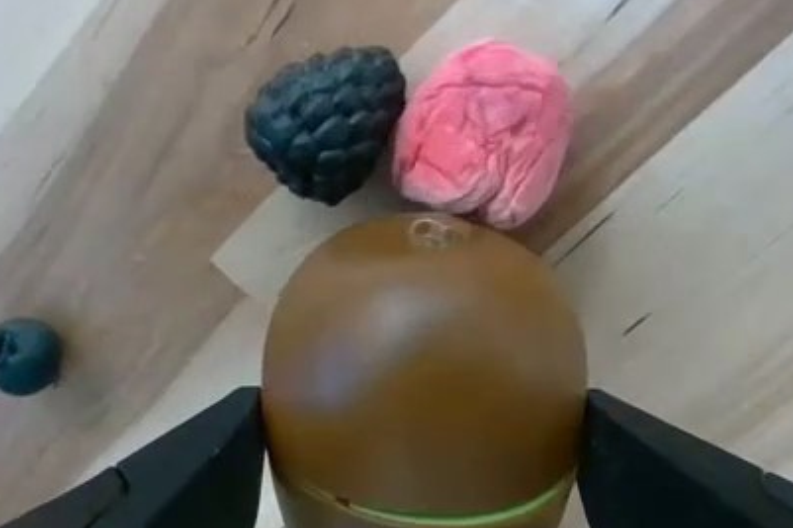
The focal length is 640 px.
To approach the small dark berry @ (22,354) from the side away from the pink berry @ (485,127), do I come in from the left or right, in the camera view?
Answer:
left
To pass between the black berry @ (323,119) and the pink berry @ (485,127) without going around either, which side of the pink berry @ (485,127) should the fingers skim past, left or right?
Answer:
left
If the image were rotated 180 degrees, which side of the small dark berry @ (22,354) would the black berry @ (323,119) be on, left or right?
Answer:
left
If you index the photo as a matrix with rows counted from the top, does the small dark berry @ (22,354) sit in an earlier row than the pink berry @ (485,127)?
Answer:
no
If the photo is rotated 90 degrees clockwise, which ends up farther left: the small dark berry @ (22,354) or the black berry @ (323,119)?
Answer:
the small dark berry
